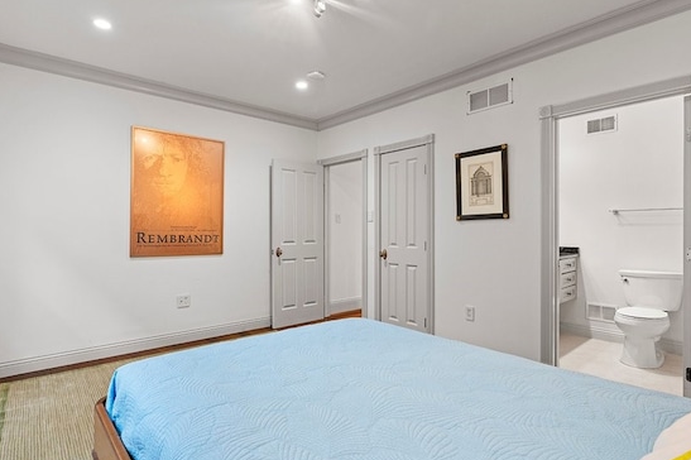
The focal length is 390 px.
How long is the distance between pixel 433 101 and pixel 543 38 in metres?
1.09

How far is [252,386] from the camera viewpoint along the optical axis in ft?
4.52

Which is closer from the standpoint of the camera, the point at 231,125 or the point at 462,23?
the point at 462,23

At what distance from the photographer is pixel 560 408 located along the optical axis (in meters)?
1.25

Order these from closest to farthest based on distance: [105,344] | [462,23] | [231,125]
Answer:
[462,23] < [105,344] < [231,125]

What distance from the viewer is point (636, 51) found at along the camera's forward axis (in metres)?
2.62

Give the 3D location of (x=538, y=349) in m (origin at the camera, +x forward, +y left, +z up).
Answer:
(3.07, -1.46, -0.90)

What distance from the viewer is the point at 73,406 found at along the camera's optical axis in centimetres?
254

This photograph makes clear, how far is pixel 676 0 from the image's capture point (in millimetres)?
2419

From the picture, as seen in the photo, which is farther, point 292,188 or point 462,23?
point 292,188

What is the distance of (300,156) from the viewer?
4.99 m

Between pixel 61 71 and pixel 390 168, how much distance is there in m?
3.14

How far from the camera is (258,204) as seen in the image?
4545 millimetres

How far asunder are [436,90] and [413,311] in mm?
2185

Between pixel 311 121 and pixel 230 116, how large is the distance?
1127 mm

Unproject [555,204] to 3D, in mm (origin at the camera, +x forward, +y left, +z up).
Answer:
(3007, -1569, 197)

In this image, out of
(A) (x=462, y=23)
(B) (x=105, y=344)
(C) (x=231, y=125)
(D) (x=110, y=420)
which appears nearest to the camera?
(D) (x=110, y=420)

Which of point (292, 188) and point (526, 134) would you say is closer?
point (526, 134)

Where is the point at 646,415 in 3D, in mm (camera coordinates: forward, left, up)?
(1204, -882, -543)

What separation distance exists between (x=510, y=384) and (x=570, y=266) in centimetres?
347

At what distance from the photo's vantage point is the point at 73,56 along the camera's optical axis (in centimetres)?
308

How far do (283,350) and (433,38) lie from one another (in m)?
2.48

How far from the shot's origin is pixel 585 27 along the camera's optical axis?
109 inches
